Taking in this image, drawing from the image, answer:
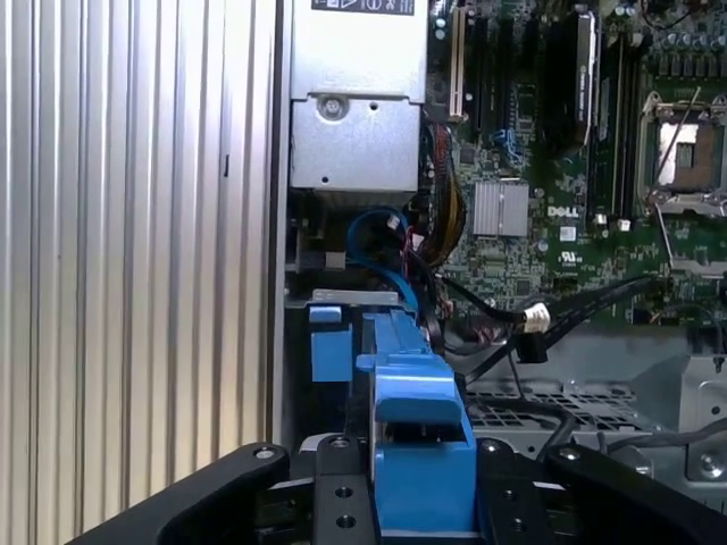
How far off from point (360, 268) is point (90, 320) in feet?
0.83

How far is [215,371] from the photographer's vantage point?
38.9 cm

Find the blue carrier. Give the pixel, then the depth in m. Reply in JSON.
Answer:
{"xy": [416, 438], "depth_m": 0.103}

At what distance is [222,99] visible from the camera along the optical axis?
384 millimetres

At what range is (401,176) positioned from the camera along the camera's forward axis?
0.724ft

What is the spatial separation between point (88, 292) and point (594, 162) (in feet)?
1.43

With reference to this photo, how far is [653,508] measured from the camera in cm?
8.7

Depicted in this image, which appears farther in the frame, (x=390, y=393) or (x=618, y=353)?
(x=618, y=353)

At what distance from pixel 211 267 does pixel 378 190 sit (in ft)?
0.72

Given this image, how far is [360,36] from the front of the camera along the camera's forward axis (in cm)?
21.6

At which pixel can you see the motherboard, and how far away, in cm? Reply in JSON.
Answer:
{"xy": [535, 216], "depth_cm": 36.7}

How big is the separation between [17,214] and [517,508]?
45.0 centimetres

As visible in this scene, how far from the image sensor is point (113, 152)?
1.246 feet

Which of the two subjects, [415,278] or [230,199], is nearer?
[415,278]

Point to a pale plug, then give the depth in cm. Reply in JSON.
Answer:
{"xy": [535, 319], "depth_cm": 25.0}

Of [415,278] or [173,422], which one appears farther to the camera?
[173,422]

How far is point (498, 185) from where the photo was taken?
14.14 inches

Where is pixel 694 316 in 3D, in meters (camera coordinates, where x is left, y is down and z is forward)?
(-0.279, 0.033, 0.375)

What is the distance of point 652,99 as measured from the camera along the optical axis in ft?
1.19

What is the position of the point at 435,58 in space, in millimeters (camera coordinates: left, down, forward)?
(-56, -173, 353)
